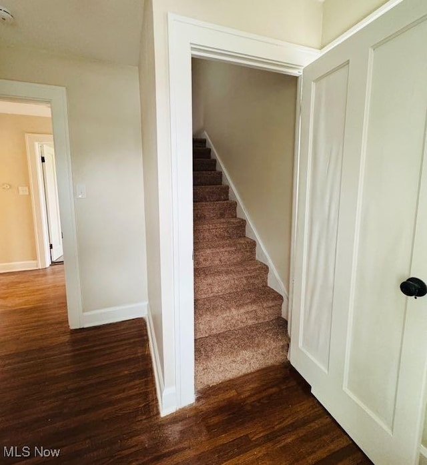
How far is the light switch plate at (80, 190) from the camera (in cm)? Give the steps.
Endpoints: (80, 183), (80, 198)
Real size: about 13.6 cm
Size in pixels = 198 - 183 = 15 px
Focal length: about 240 px
Distance = focal length * real size / size in pixels = 240 * 13.6 / 15 = 217.6 cm
